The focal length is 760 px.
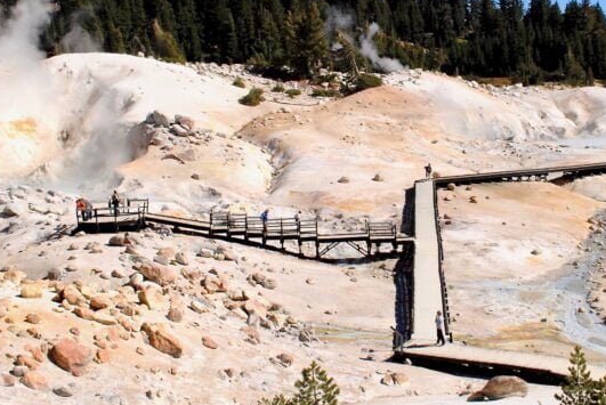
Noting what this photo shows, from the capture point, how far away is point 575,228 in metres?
39.3

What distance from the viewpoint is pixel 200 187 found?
43851 mm

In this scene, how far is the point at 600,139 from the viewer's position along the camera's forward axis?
68695mm

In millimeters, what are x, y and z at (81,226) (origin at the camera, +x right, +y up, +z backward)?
(-8866, -908, -31889)

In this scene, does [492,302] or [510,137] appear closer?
[492,302]

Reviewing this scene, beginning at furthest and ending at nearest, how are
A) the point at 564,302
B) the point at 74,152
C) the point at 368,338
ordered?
1. the point at 74,152
2. the point at 564,302
3. the point at 368,338

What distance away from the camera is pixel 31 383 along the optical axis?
16.5 meters

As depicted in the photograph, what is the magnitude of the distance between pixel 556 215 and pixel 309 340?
22.8 metres

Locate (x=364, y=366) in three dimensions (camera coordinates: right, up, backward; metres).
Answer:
(1.65, -4.31, -20.41)

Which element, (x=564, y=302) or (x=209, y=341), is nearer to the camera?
(x=209, y=341)

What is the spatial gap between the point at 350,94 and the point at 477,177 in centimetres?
2835

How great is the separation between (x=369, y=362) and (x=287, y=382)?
309 centimetres

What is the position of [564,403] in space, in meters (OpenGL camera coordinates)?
(4.25, -3.26, -12.32)

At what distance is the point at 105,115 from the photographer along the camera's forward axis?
179 feet

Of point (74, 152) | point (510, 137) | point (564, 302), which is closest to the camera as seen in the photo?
point (564, 302)

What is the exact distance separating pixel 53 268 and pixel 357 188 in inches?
860

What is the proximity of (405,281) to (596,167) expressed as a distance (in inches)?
1021

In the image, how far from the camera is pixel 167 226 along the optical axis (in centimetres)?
3346

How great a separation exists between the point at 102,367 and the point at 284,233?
1739 cm

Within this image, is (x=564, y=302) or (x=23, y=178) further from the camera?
(x=23, y=178)

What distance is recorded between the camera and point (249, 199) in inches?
1702

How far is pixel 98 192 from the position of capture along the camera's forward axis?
43640 millimetres

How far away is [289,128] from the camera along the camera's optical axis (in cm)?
5498
